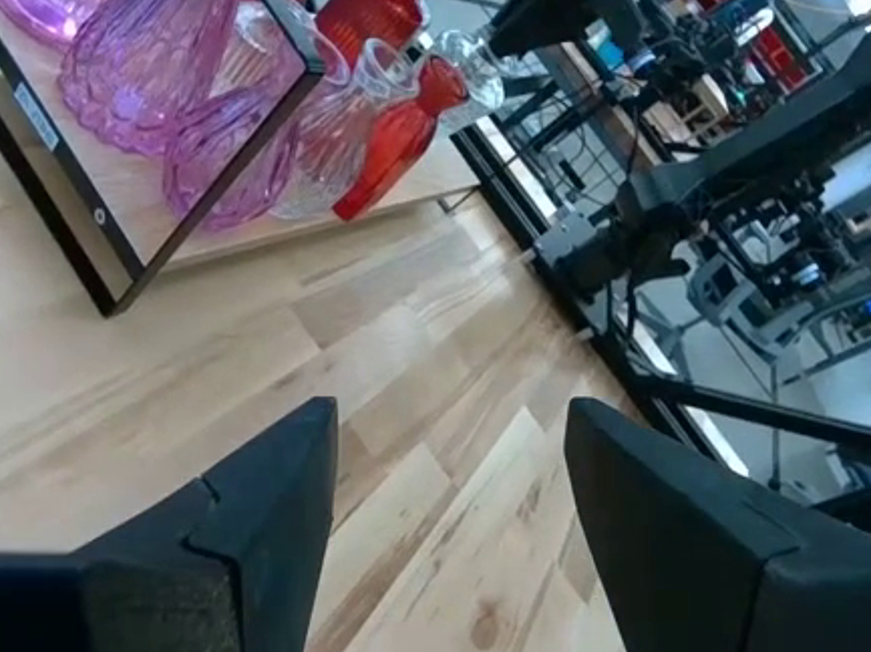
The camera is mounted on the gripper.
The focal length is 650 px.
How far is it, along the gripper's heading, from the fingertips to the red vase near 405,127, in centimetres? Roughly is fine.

32 centimetres.

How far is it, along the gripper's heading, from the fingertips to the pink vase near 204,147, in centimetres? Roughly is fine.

21 centimetres.

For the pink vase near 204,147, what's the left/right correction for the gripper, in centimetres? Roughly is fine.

Left: 10 centimetres.

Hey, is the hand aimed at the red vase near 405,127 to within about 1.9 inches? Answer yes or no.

Yes.

